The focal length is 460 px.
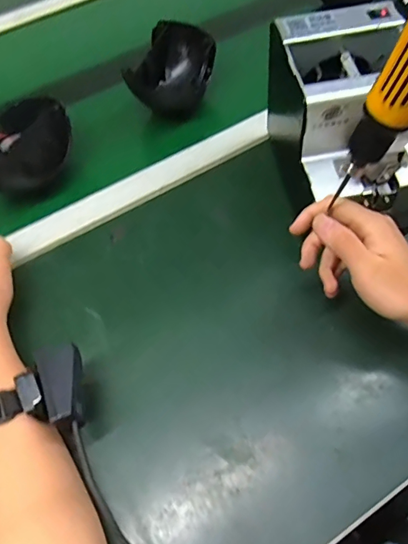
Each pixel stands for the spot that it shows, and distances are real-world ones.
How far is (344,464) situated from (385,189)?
0.261m

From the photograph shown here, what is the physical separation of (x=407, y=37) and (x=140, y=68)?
0.408 metres

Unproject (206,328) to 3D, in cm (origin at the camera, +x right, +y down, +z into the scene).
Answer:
(0.3, 6.1, 48.6)

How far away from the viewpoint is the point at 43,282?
1.624 ft

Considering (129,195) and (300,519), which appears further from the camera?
(129,195)

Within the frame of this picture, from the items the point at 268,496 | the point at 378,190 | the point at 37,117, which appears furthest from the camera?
the point at 37,117

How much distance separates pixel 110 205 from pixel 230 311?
0.197 m

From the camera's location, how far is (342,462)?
0.371 meters

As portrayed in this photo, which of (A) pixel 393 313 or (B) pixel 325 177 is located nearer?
(A) pixel 393 313

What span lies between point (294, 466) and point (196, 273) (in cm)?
22.9

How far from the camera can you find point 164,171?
59.5 centimetres

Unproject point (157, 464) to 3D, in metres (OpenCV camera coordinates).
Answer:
(-0.044, 0.184, 0.426)

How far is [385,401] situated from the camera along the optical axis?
0.393 metres

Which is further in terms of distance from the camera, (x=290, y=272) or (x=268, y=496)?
(x=290, y=272)

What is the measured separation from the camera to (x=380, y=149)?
12.53 inches

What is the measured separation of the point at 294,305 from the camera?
0.467m

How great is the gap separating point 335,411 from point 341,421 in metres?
0.012

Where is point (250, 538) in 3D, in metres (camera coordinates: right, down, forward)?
(0.037, 0.213, 0.348)

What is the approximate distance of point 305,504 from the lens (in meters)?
0.354

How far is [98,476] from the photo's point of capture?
40.9cm

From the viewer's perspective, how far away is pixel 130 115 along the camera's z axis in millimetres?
618

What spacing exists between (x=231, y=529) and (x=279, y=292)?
23.2 cm

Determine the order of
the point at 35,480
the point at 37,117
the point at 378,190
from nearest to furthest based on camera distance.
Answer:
the point at 35,480
the point at 378,190
the point at 37,117
